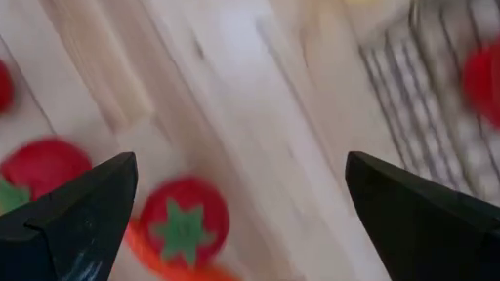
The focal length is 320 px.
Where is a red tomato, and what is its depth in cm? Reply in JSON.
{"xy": [184, 218], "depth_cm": 22.1}
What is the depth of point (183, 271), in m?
0.258
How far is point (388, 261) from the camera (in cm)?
8.5
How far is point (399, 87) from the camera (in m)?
0.278
